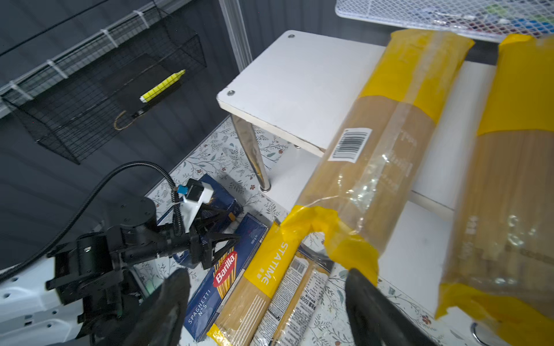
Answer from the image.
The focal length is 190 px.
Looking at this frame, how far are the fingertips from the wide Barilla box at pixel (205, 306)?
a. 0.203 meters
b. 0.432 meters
b
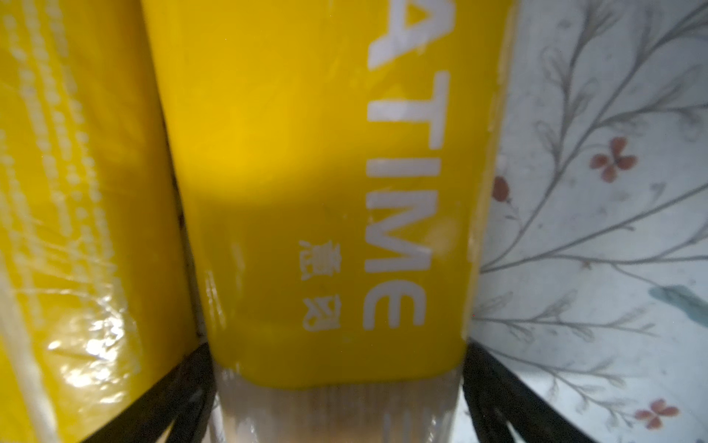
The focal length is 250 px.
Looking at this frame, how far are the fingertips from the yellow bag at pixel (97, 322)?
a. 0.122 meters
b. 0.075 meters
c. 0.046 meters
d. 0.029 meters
b
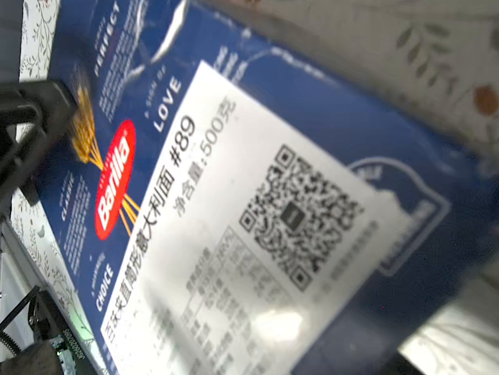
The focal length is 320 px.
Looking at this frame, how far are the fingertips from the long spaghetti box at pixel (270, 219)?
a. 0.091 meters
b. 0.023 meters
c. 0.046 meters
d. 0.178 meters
c
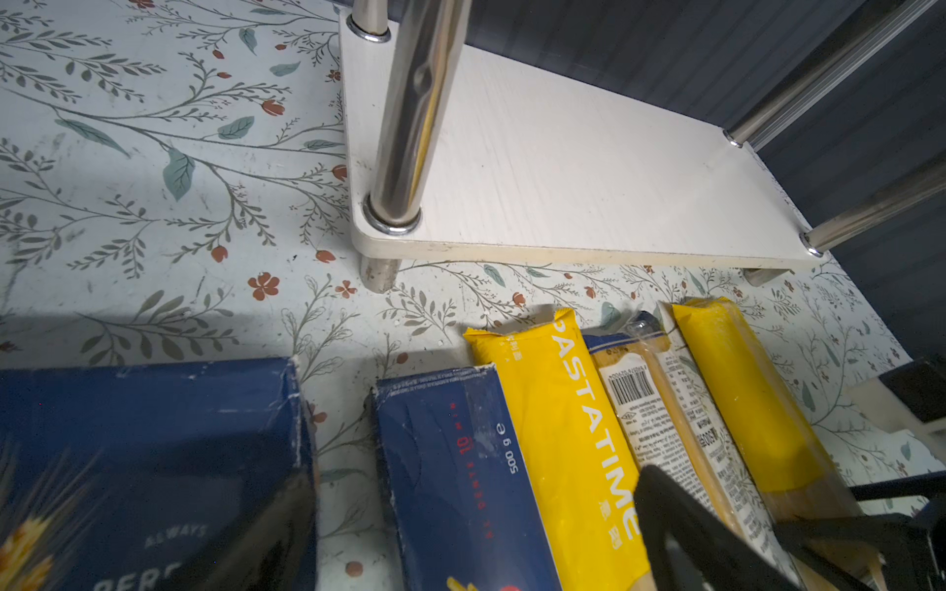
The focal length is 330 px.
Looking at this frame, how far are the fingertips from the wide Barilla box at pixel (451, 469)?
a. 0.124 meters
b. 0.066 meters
b
